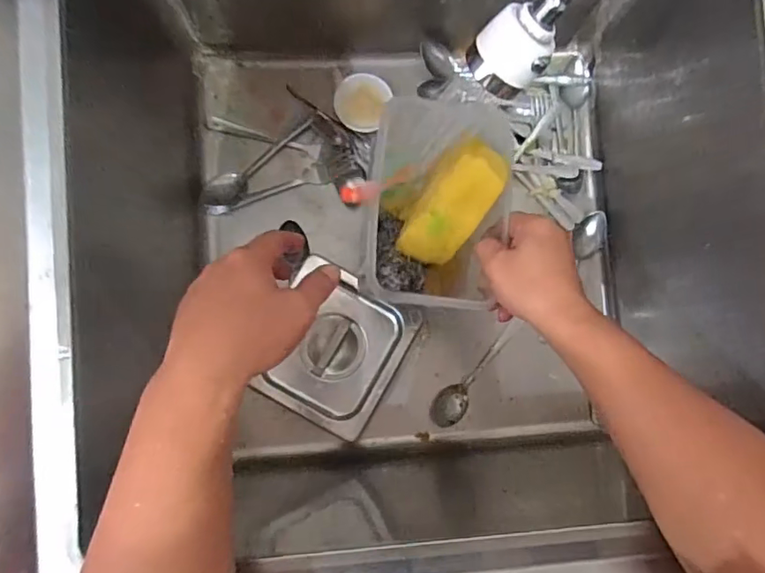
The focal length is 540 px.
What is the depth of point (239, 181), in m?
0.636
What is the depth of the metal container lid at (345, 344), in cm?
64.3
